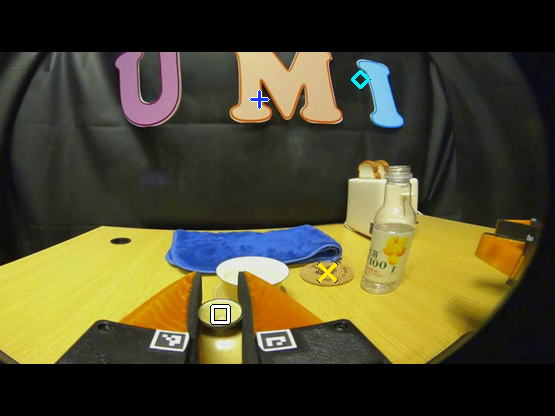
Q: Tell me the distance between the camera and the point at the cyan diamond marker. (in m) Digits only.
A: 0.606
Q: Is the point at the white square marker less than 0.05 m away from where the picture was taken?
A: No
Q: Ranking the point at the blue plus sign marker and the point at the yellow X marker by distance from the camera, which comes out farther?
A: point at the blue plus sign marker
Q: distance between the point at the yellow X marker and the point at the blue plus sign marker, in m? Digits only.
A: 0.502
